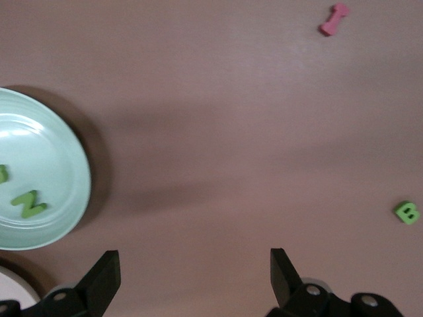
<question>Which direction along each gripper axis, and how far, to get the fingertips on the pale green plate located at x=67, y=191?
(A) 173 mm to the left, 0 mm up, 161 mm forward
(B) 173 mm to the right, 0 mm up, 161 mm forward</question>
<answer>A</answer>
